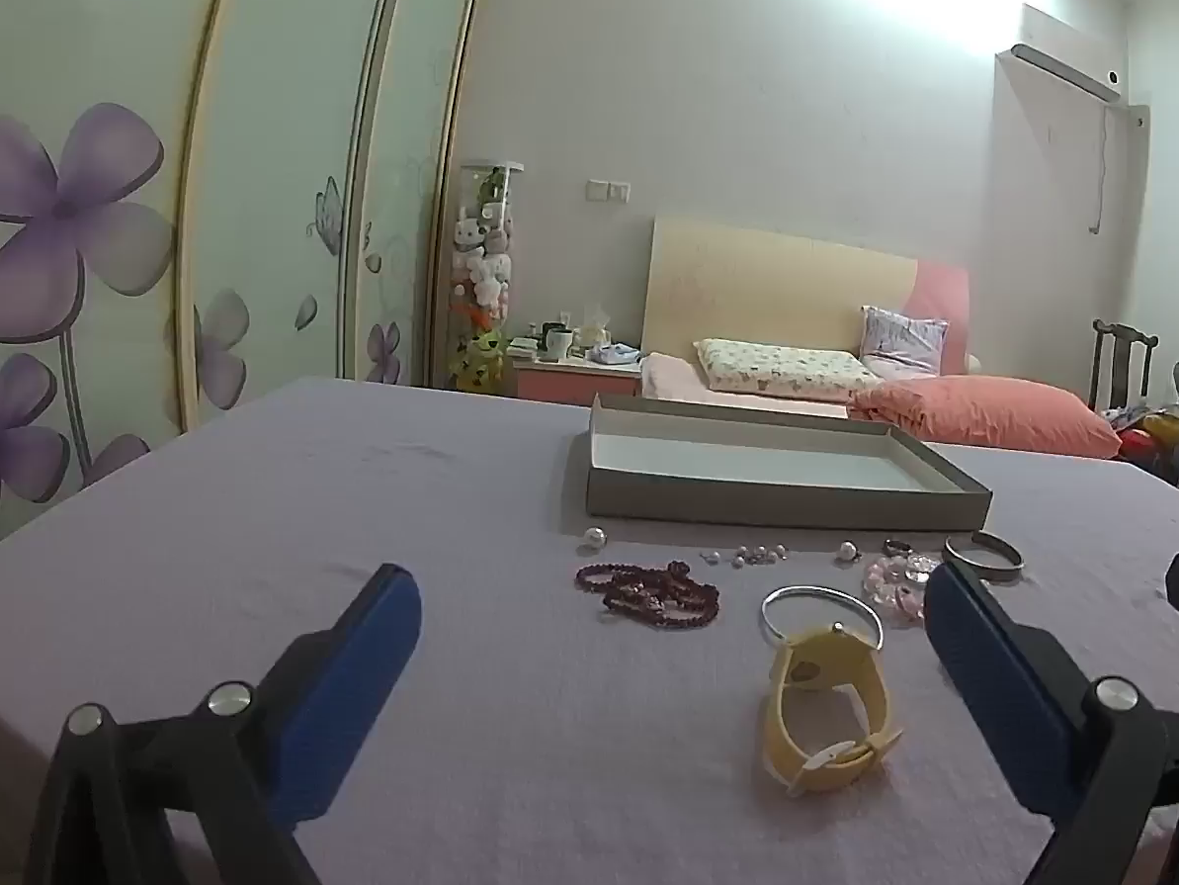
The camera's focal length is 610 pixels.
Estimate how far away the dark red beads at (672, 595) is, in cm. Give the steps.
Real span ≈ 6.8 cm
Edge pixels: (597, 595), (718, 595)
Span in the image = 718 − 597 = 121 px
Depth = focal length × real span / span in the image = 610 × 6.8 / 121 = 34.3 cm
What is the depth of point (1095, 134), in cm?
251.5
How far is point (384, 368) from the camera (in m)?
1.89
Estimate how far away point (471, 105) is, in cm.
221.9
